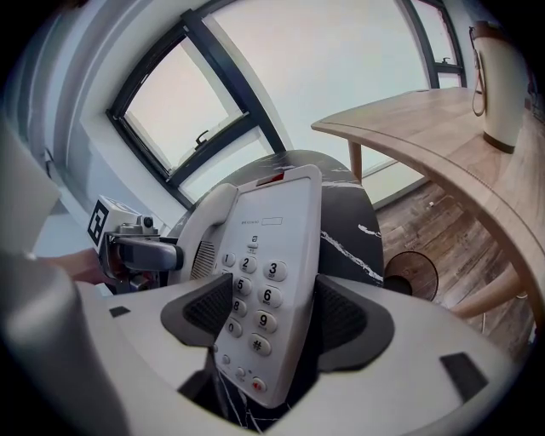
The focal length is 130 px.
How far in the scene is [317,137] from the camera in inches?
32.06

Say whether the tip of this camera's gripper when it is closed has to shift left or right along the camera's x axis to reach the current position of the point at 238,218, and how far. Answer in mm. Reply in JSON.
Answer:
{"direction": "left", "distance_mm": 32}

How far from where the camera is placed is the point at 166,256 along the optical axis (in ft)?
0.337

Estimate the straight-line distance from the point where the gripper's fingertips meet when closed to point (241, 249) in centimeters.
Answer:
3.3

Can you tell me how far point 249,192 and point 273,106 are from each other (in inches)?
33.19

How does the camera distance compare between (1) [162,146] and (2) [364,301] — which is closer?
(2) [364,301]

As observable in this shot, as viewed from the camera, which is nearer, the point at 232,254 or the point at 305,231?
the point at 305,231

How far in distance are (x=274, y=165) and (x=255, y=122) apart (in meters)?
0.542

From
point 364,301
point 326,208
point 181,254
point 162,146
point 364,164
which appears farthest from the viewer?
point 364,164

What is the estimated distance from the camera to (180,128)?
27.47 inches

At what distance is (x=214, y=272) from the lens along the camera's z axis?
134 mm

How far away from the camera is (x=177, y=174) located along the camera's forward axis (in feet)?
2.799

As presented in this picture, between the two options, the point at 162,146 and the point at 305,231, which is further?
the point at 162,146

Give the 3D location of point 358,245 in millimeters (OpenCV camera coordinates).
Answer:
(85, 30, 113)

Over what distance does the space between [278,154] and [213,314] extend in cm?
46.4

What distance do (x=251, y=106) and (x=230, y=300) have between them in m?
0.853

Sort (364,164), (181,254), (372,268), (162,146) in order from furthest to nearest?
(364,164) → (162,146) → (181,254) → (372,268)

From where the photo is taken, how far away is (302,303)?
0.254ft

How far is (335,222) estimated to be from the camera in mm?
143

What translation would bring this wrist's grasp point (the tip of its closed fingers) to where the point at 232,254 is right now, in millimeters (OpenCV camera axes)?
(-33, -15, 14)

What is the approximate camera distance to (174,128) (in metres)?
0.689

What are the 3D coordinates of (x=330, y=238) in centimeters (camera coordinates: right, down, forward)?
(6.3, 2.5, 13.5)

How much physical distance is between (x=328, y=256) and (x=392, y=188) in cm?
112.9

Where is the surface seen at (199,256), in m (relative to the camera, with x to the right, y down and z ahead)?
(-0.093, 0.052, 0.145)

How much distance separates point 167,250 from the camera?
10.4cm

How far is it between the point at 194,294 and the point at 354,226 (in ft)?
0.493

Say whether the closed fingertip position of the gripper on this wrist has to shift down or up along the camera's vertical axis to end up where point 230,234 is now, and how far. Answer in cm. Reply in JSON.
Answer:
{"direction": "up", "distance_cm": 3.2}
